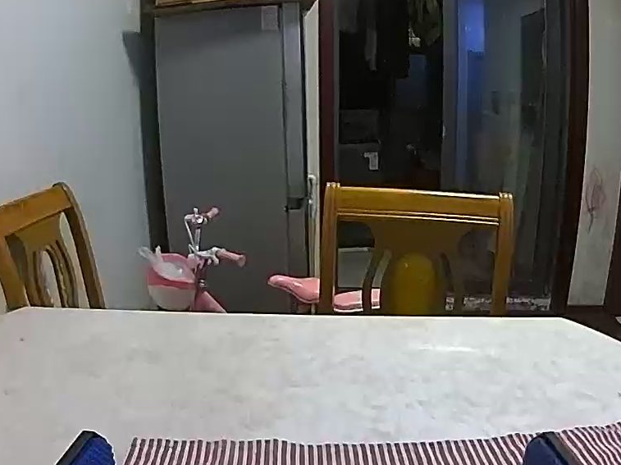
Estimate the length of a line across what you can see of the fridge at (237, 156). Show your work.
True size ~ 57.2 cm
Edges: (159, 157), (305, 156)
Apparent size = sqrt((305 - 159)**2 + (157 - 156)**2) = 146 px
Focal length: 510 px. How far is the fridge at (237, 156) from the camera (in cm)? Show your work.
Depth = focal length * true size / apparent size = 510 * 57.2 / 146 = 199.8 cm
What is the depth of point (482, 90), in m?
2.593
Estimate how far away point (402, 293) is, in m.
1.060
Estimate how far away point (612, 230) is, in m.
2.681
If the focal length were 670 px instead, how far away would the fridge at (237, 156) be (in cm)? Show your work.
Depth = focal length * true size / apparent size = 670 * 57.2 / 146 = 262.5 cm
